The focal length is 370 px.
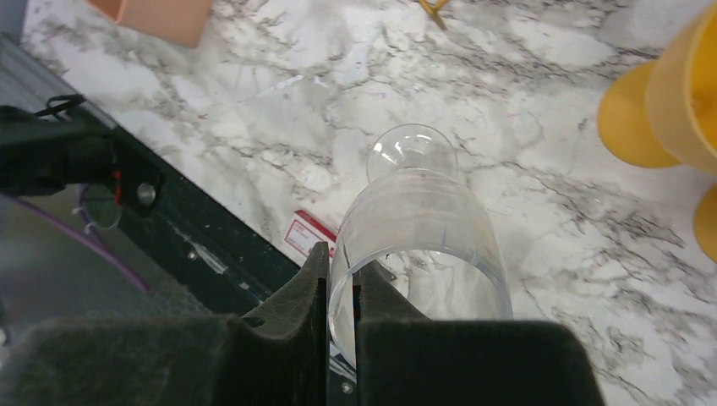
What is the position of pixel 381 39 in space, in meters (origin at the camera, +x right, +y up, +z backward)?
(0.019, 0.148, -0.325)

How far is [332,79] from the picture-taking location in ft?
1.145

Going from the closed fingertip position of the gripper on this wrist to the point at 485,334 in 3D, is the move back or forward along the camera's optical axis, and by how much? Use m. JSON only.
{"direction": "back", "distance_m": 0.116}

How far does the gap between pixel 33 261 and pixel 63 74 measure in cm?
31.5

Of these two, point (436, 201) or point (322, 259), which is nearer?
point (322, 259)

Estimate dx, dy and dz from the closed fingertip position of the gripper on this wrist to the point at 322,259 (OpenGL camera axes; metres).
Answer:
(-0.008, 0.000, 0.023)

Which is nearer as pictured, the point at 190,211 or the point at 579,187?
the point at 579,187

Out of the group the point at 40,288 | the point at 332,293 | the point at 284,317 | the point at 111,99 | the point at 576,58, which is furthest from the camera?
the point at 40,288

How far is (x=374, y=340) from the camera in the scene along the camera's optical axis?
33 mm

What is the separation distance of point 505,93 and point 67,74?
0.575 m

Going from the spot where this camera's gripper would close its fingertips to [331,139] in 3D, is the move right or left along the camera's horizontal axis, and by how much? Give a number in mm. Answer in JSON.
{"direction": "left", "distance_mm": 23}

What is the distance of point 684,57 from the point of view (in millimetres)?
124

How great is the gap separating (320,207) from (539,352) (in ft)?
1.128

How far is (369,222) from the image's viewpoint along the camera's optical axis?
0.492ft

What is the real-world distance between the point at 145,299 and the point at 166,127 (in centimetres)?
23.6

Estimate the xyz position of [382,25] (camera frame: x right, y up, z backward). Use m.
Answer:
(0.020, 0.159, -0.323)

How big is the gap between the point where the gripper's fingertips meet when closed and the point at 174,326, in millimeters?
116

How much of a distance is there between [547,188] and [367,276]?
9.23 inches

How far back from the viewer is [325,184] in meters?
0.366

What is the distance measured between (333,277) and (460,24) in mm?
268

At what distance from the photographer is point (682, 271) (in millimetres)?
260

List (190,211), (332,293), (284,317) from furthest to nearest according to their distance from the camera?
(190,211) > (332,293) > (284,317)

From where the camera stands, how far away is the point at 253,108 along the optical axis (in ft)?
1.276

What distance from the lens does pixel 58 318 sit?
1.932ft

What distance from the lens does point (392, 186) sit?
0.170m

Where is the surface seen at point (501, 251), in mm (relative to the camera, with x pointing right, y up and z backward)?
(119, -39, -308)
